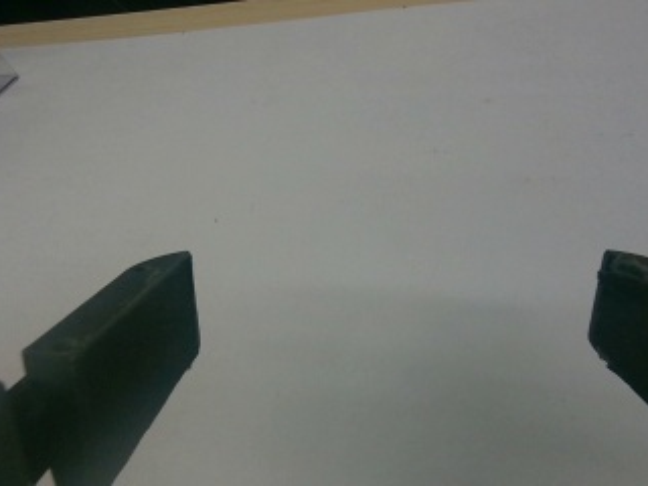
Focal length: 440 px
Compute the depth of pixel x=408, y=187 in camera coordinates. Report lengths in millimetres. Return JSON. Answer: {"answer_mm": 231}
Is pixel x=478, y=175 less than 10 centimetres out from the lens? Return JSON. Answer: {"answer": false}
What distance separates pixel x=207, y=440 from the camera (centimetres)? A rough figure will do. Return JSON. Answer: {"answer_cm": 18}
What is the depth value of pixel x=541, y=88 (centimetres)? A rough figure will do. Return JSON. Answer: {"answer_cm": 25}
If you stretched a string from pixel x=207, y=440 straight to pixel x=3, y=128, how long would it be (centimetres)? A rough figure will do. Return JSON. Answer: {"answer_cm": 33}
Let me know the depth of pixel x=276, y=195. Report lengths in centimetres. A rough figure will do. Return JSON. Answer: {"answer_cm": 25}
